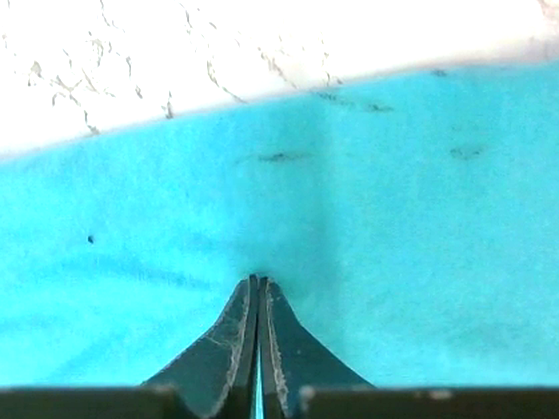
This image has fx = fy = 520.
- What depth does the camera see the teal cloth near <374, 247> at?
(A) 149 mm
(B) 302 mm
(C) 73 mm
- A
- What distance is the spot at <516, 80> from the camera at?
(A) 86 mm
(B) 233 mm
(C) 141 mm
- C
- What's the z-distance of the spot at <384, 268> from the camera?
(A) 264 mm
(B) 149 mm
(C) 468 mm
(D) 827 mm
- B
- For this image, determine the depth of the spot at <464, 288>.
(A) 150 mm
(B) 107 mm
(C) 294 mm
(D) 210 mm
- A
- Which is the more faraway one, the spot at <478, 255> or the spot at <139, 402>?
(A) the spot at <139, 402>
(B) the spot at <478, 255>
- B
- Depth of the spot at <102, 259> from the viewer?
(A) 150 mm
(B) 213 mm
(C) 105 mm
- A
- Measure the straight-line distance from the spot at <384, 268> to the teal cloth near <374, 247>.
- 7 mm.
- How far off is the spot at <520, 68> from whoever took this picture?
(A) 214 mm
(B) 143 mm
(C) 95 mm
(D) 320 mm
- B
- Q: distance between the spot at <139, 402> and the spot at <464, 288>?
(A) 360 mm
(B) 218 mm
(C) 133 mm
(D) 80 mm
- C
